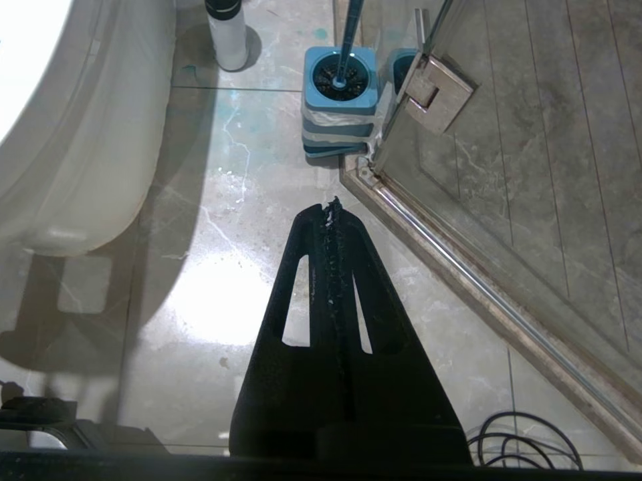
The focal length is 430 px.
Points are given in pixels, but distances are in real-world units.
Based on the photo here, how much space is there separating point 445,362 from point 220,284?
369mm

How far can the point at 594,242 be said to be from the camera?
48.1cm

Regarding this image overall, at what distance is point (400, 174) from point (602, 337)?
1.115ft

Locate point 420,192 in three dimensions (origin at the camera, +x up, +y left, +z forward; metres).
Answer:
(0.070, -0.144, 0.648)

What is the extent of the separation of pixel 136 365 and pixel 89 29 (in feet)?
1.526

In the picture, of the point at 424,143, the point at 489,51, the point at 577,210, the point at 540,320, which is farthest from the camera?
the point at 540,320

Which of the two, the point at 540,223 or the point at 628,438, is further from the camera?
the point at 628,438

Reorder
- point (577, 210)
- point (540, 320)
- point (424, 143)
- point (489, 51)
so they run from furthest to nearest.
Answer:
point (540, 320), point (424, 143), point (577, 210), point (489, 51)

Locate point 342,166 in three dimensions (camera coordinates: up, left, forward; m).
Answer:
(0.125, -0.034, 0.735)

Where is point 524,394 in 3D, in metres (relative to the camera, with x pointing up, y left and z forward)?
(-0.232, -0.303, 0.668)

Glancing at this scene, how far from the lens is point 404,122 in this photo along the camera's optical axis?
54.7 centimetres

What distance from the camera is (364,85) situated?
609 millimetres

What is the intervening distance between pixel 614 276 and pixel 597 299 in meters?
0.056

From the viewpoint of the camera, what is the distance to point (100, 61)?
41.9cm

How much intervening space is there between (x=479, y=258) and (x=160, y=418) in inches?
20.81

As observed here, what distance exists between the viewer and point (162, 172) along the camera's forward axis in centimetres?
71.2

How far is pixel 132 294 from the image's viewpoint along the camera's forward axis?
0.654m

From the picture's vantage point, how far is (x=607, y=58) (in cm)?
33.6

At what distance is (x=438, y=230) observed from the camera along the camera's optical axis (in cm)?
69.5

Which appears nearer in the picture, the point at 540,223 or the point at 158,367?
the point at 540,223

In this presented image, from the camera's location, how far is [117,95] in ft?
1.865

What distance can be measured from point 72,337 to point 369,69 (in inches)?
23.34

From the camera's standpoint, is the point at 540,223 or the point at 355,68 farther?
the point at 355,68
